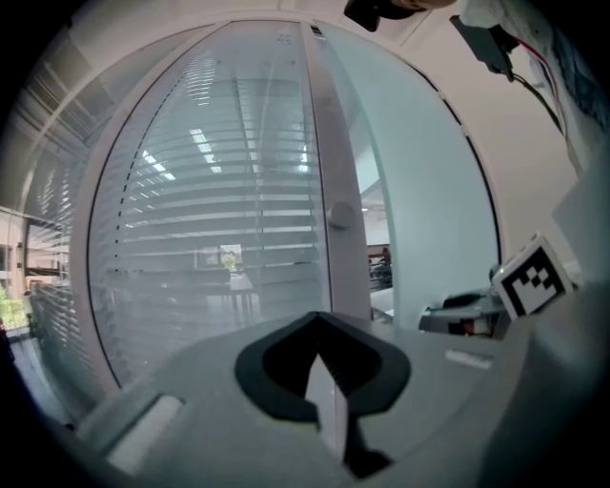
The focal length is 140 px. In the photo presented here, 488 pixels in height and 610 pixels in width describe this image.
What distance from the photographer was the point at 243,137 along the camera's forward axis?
16.6cm

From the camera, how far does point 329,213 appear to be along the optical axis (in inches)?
6.47

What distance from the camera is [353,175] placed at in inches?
7.16

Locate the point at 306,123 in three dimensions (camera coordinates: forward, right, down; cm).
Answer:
(18.5, -0.2, -18.4)

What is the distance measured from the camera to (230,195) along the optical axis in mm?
157

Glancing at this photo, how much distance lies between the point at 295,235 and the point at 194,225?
123 mm

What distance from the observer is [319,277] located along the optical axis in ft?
0.55

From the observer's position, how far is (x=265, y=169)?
0.17m

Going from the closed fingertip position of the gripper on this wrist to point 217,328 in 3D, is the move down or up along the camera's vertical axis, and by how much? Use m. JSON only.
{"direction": "down", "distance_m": 0.052}

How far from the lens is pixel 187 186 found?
147 millimetres

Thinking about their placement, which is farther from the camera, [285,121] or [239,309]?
[285,121]

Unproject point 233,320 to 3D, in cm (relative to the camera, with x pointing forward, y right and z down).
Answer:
(14.7, -8.9, 9.4)

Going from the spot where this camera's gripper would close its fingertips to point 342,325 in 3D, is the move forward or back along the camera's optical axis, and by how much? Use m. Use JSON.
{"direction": "back", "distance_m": 0.031}

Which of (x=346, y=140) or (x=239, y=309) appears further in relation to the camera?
(x=346, y=140)

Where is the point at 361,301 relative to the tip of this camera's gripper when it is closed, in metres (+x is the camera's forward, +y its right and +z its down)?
(0.054, 0.058, 0.020)

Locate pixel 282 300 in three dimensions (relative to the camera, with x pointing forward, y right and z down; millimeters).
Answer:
(159, -30, 69)

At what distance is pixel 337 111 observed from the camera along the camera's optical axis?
0.20m

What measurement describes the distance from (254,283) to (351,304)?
118mm

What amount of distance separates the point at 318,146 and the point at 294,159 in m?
0.04

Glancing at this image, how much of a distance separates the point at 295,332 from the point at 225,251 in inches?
4.89

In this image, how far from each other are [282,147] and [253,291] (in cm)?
19.0

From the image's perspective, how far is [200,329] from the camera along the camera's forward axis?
13.7cm

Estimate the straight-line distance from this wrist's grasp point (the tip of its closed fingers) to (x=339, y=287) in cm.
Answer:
5.9

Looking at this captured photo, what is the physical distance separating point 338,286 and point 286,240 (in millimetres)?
81
